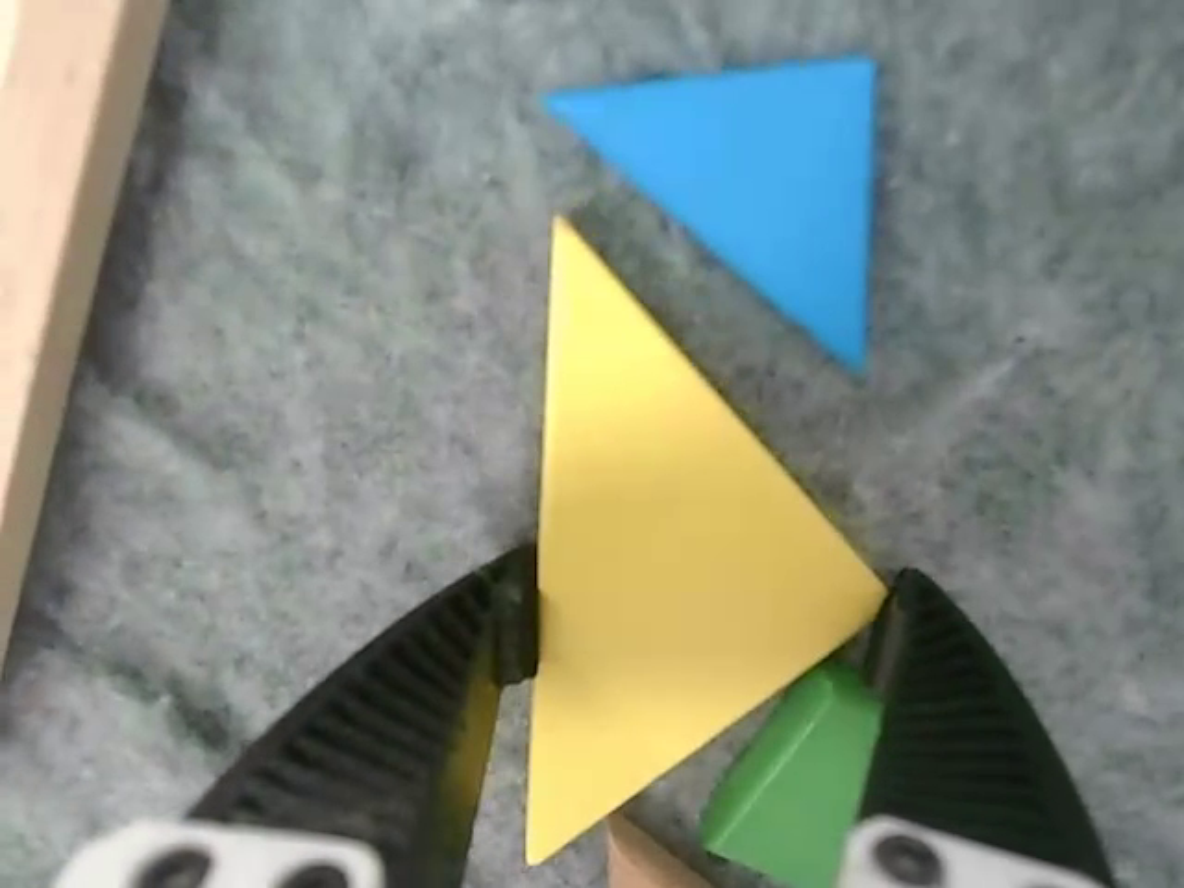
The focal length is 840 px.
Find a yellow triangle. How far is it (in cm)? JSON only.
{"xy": [696, 581], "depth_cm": 22.9}
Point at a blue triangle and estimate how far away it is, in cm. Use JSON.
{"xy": [753, 156], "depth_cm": 19.3}
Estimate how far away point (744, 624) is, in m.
0.233
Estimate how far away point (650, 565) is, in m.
0.227
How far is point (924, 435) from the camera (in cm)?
22.6
